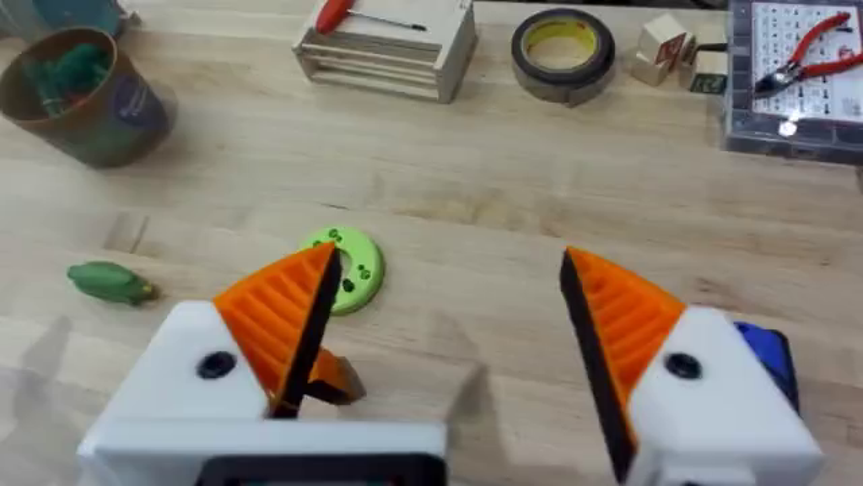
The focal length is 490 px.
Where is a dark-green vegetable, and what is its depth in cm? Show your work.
Position in the image: (108, 280)
Edge pixels: (69, 268), (156, 297)
Apparent span = √((156 − 69)² + (297 − 268)²) = 92 px
True span ≈ 8.8 cm
Depth = focal length × true span ÷ apparent span = 490 × 8.8 ÷ 92 = 46.9 cm
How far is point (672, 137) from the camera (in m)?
0.50
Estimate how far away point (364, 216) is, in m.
0.51
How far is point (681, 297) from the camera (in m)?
0.43
